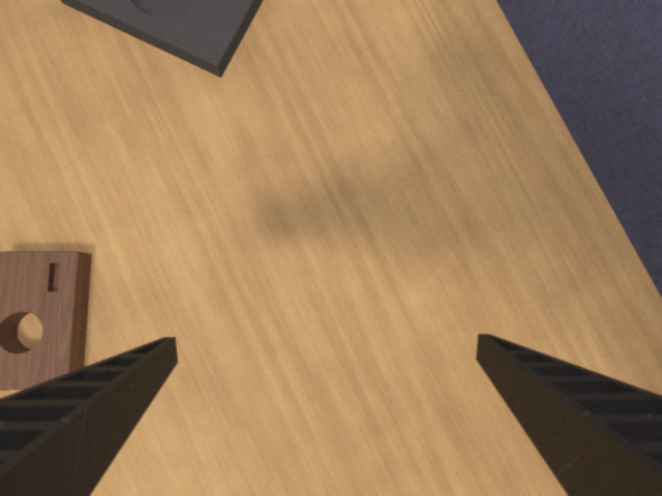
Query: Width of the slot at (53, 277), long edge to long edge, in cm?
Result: About 0.5 cm.
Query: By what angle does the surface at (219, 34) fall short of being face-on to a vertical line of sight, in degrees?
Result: About 0°.
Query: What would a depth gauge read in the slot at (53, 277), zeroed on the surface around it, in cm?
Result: About 0.4 cm.
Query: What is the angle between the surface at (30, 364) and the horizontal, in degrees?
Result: About 0°.
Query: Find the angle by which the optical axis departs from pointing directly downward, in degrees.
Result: About 10°.
